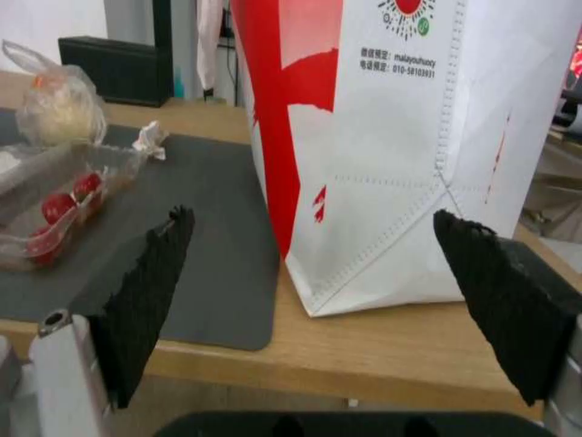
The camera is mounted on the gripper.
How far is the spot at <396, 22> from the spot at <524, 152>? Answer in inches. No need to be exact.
6 inches

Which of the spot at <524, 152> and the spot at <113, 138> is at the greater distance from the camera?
the spot at <113, 138>

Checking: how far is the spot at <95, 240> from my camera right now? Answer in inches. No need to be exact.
12 inches

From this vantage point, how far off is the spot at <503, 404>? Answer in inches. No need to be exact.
9 inches

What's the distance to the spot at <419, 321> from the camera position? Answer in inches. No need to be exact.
11 inches

